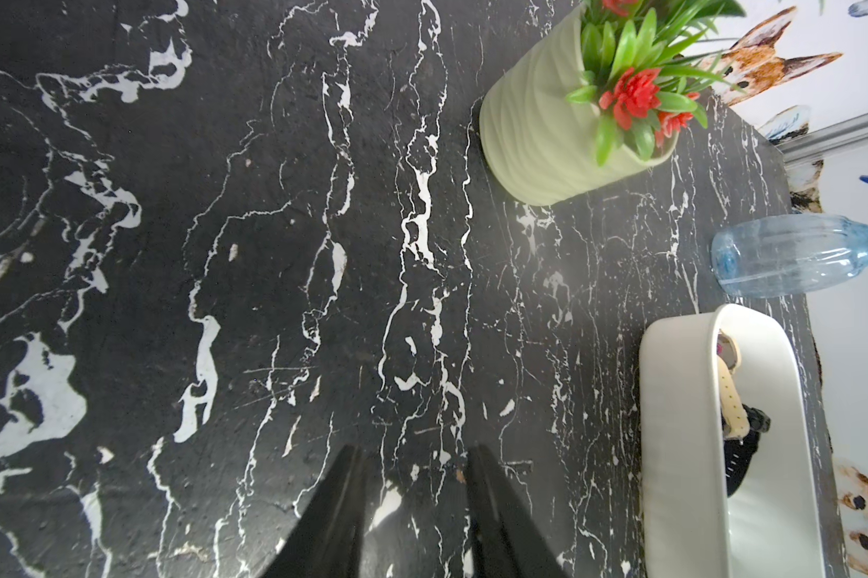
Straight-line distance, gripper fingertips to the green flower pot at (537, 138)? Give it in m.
0.188
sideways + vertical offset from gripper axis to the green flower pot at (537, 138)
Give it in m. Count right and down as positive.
[0.072, -0.055]
